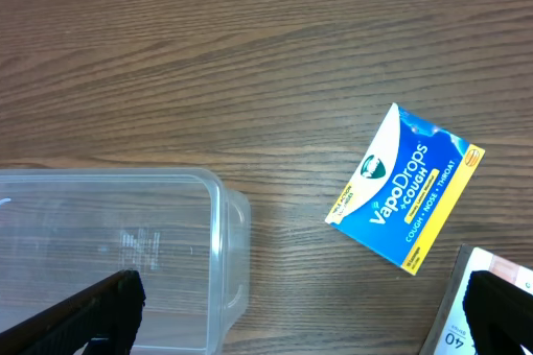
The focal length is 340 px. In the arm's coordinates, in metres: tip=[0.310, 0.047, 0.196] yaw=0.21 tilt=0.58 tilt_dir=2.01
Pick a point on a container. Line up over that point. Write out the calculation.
Container: pixel (73, 225)
Going straight down, the gripper lands at: (333, 236)
Offset right in the picture ≈ -0.263 m
Offset up in the picture ≈ 0.004 m
Picture right, in the arm's axes = (cos(yaw), sin(yaw)) = (cos(0.21), sin(0.21)) = (0.978, 0.208)
Picture up, in the arm's axes = (-sin(yaw), cos(yaw)) = (-0.208, 0.978)
Move = offset right × picture right + offset up × picture up = -0.263 × (0.978, 0.208) + 0.004 × (-0.208, 0.978) = (-0.258, -0.051) m
Goal = tip + move = (0.310, 0.047) + (-0.258, -0.051) = (0.052, -0.004) m
Length of the move = √((-0.258)² + (-0.051)²) = 0.263 m
Already lined up (within 0.02 m)? 0.263 ≥ 0.02, so no
